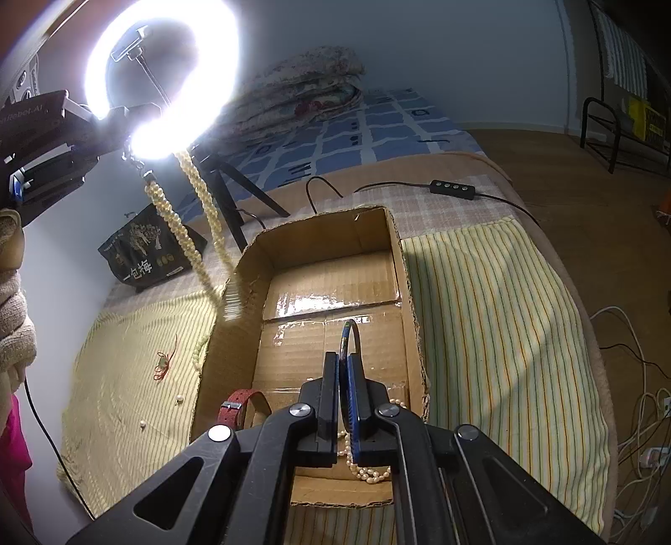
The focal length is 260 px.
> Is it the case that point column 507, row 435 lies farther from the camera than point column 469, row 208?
no
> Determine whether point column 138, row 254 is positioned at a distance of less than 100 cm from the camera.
yes
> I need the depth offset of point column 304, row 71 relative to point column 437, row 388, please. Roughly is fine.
51 cm
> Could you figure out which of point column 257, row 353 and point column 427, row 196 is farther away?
point column 427, row 196
